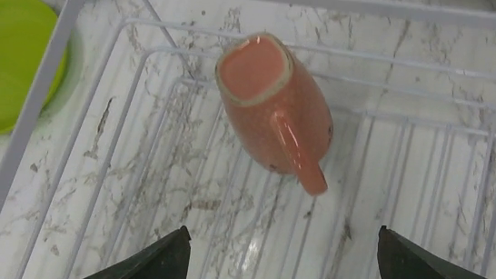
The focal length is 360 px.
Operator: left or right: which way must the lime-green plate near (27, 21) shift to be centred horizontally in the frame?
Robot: right
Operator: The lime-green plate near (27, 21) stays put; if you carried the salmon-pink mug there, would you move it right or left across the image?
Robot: left
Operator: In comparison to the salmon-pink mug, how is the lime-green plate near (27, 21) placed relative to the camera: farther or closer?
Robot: farther
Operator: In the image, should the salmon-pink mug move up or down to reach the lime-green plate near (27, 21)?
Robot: up
